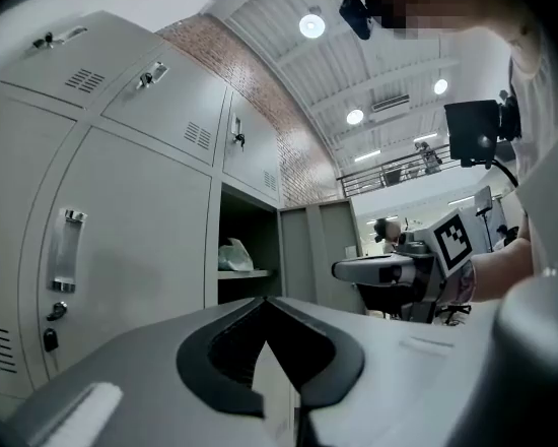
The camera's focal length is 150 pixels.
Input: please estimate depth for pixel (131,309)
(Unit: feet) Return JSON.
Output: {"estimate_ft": 0.4}
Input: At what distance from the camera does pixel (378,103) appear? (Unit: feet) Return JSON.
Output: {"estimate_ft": 13.3}
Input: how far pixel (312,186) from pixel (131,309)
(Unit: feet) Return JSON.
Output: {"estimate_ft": 8.8}
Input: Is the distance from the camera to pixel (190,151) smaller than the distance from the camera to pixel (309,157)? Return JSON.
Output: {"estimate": true}
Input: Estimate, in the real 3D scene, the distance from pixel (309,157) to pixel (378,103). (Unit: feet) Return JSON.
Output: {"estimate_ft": 13.7}
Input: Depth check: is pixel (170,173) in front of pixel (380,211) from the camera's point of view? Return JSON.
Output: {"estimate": true}
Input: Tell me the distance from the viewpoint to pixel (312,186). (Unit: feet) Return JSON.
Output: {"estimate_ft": 8.5}
